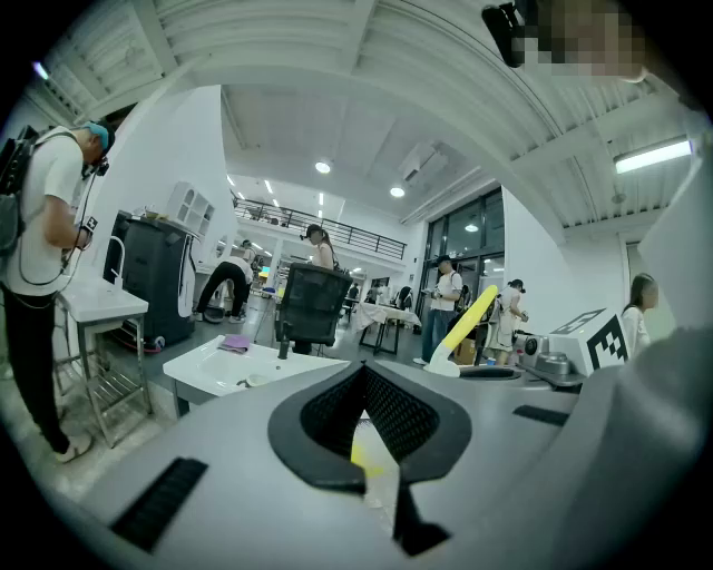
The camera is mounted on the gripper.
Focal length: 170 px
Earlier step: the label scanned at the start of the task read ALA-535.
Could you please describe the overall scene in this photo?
This is a wide fisheye view of a bright indoor space with white walls, a ribbed white ceiling and an upper level behind a railing. Several people are standing or bending around the room among tables and equipment, some of them wearing gear on their heads or backs. A grey gripper with black textured pads fills the foreground.
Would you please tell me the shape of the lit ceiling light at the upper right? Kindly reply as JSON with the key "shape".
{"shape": "long rectangle"}
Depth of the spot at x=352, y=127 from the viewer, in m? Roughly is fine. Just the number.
3.7
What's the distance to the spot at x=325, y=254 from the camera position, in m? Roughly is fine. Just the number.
1.9
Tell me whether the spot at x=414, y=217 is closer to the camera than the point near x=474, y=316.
no
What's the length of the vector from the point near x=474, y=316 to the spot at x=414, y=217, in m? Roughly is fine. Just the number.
7.7
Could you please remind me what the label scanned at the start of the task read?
The label scanned at the start of the task read ALA-535.
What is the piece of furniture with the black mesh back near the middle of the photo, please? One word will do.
Chair
